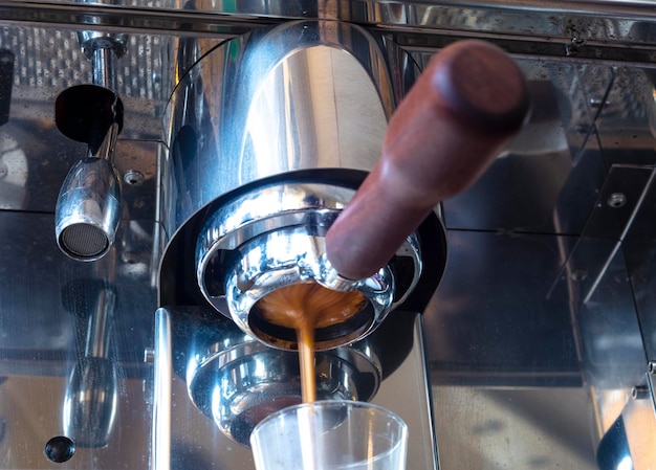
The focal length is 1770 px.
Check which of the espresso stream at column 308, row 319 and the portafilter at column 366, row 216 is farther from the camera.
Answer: the espresso stream
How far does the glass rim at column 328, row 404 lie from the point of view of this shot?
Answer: roughly 698mm
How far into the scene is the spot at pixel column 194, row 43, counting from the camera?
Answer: roughly 813mm
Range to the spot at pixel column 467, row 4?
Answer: roughly 798mm
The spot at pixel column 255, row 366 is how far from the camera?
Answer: roughly 814mm
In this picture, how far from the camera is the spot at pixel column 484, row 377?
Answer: roughly 891mm
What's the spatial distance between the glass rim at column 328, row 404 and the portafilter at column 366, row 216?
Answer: roughly 109mm
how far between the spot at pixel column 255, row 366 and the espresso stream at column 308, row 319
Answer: roughly 47mm
